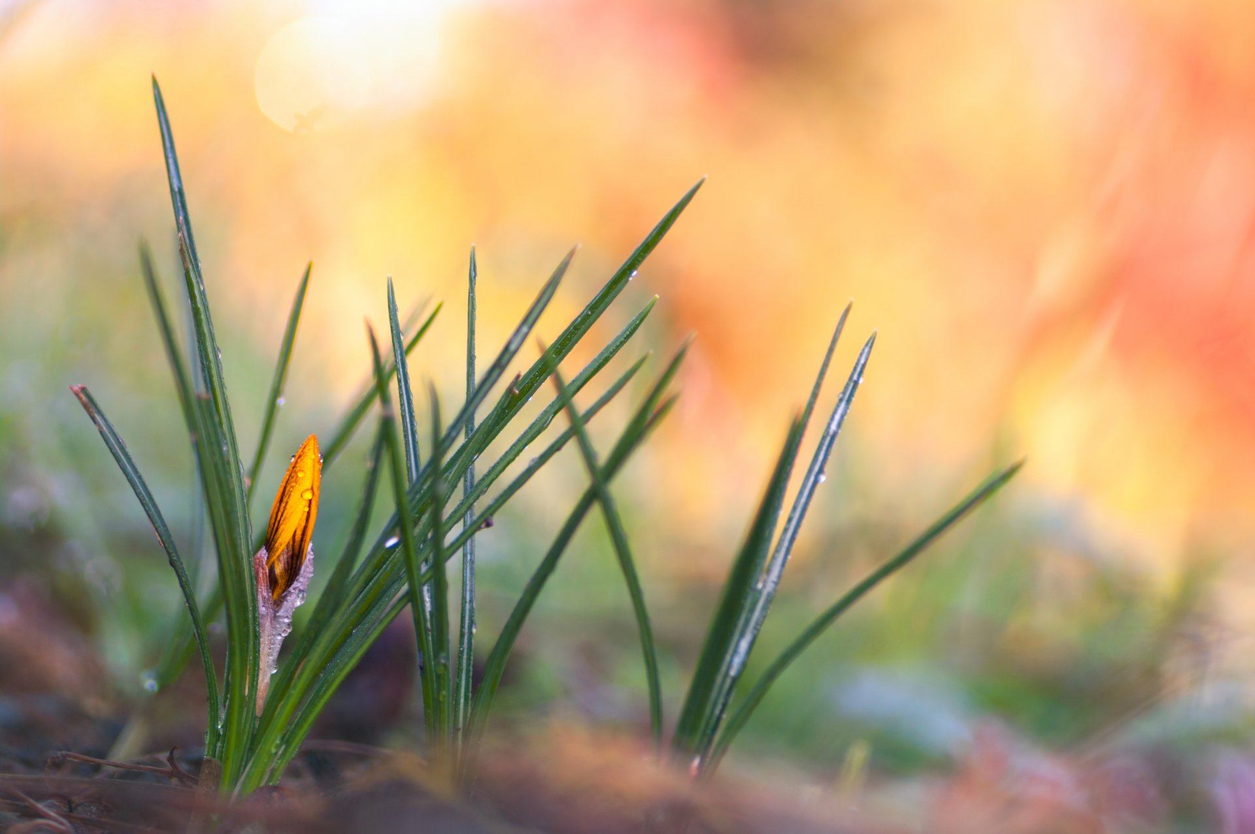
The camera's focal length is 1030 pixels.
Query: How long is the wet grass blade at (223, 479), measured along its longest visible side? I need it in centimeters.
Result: 10.7
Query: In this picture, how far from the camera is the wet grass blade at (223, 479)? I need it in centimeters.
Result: 15.1
